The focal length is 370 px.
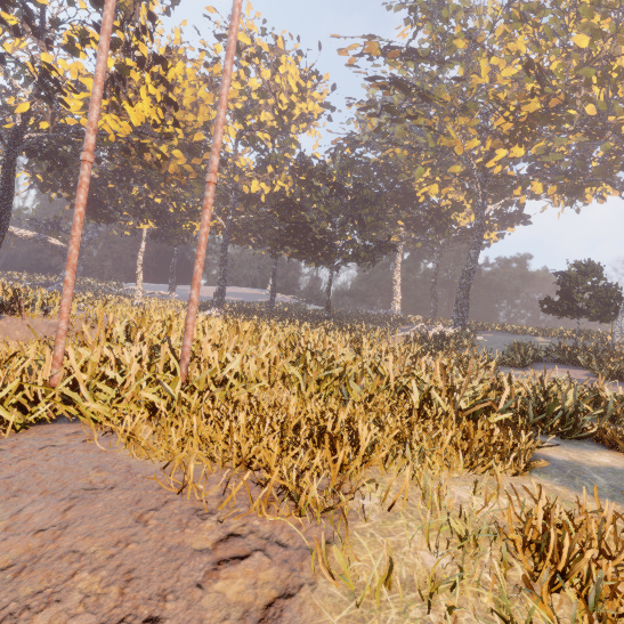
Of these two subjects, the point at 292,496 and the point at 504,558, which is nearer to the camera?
the point at 504,558

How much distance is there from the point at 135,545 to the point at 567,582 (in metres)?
3.33

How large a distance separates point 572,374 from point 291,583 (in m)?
18.7

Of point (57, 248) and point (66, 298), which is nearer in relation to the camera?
point (66, 298)

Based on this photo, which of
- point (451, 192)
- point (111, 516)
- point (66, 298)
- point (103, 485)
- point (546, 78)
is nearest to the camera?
point (111, 516)

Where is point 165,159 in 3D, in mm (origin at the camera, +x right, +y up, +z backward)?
(-11145, 11633, -28131)

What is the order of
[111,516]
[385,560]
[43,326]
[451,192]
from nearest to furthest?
[385,560], [111,516], [43,326], [451,192]

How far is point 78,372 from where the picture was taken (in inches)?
235

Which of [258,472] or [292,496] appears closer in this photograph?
[292,496]

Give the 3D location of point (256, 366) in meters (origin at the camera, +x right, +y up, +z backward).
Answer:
(-1.20, -1.18, -7.79)

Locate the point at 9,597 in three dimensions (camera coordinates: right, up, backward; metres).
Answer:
(-2.01, -1.89, -2.38)

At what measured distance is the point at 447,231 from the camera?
4545cm

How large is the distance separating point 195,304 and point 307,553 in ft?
14.7

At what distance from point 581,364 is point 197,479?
21600 millimetres

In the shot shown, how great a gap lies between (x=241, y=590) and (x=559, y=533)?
2768mm

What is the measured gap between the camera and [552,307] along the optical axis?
2672 centimetres

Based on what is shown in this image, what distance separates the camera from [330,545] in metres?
2.99

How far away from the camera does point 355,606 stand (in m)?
2.43

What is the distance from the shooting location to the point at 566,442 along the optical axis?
692 centimetres

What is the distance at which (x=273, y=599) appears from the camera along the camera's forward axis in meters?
2.50

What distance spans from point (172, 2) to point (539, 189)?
111ft

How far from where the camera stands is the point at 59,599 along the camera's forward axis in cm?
236

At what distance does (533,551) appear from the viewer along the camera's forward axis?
9.93 ft
